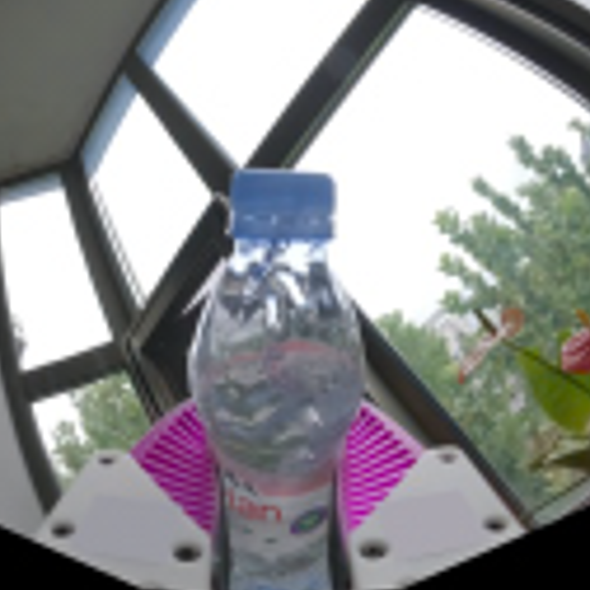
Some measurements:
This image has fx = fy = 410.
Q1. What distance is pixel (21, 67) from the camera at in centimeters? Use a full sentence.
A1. Seen from the camera, pixel (21, 67) lies at a depth of 126.0 centimetres.

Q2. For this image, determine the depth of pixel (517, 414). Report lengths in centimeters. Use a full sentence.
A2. From where the picture was taken, pixel (517, 414) is about 65.7 centimetres away.

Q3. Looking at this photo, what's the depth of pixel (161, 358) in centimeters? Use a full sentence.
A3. Measured from the camera, pixel (161, 358) is 116.7 centimetres away.

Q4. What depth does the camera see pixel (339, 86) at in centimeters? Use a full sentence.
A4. Pixel (339, 86) is at a depth of 87.7 centimetres.

